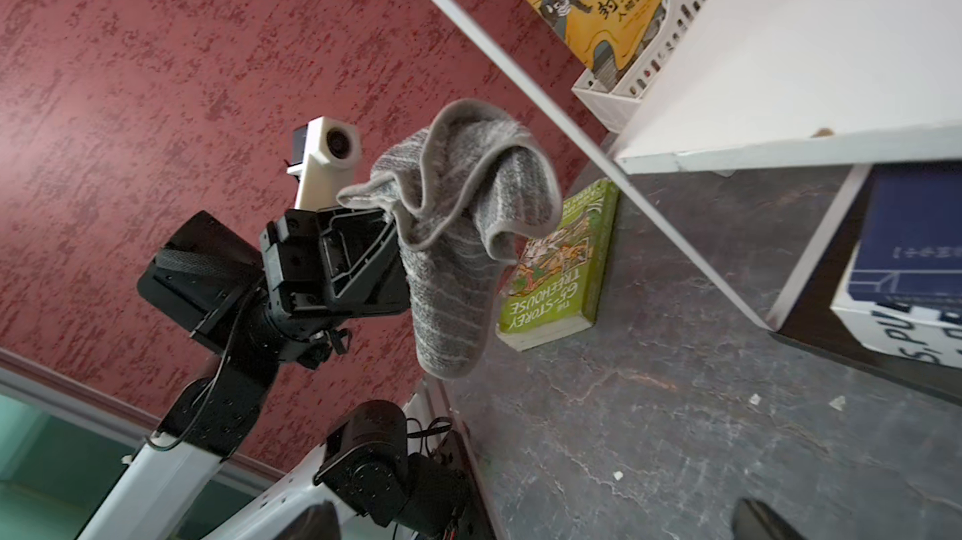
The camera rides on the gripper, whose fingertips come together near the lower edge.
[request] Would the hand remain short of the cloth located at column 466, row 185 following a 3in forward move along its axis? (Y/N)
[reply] Y
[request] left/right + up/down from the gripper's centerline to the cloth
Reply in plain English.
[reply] You point straight at the cloth after moving 1.5in left and 0.5in up.
